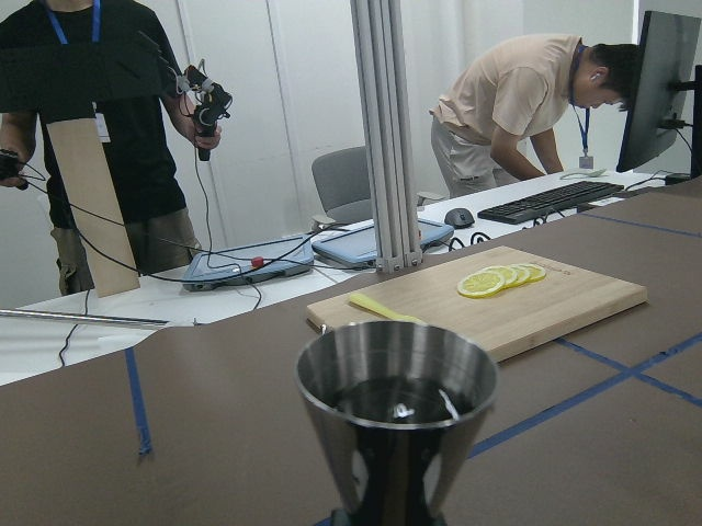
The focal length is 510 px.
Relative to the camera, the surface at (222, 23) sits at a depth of 2386 millimetres.
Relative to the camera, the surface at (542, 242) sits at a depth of 823 millimetres.
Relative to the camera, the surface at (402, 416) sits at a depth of 209 millimetres.
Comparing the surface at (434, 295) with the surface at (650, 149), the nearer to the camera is the surface at (434, 295).
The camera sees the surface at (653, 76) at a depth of 1047 millimetres.
